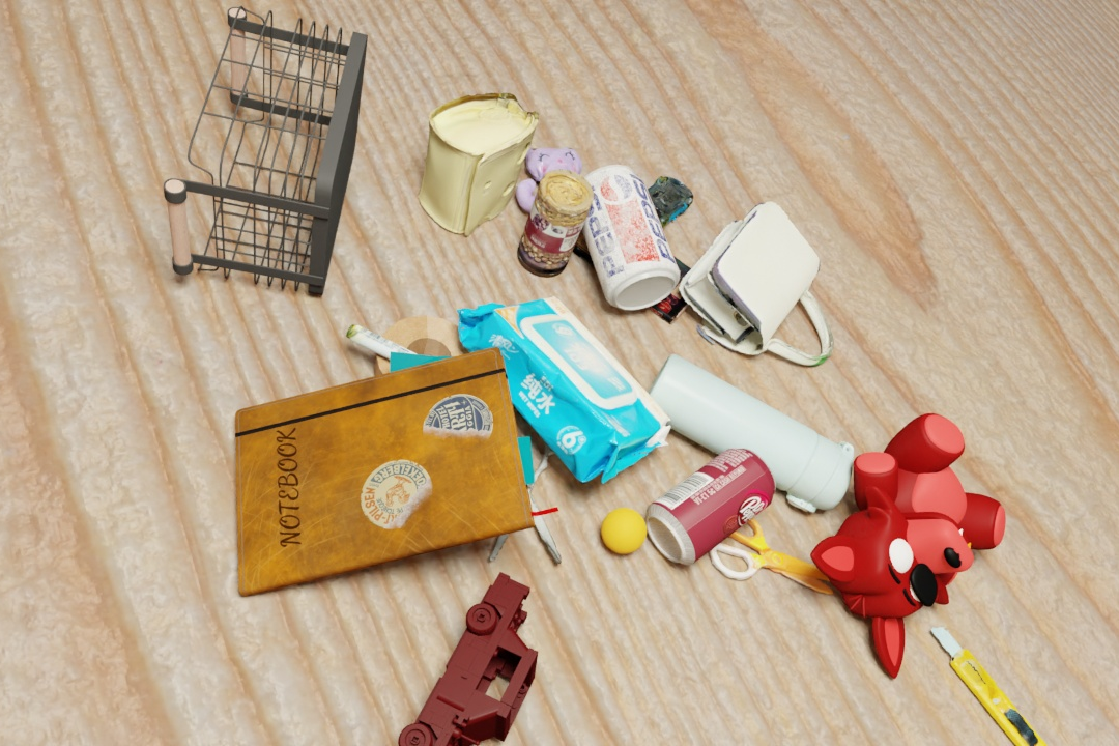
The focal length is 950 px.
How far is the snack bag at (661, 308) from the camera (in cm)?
102.5
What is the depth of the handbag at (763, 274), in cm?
102.3
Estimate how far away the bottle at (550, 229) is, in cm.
96.3
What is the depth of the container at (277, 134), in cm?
88.1
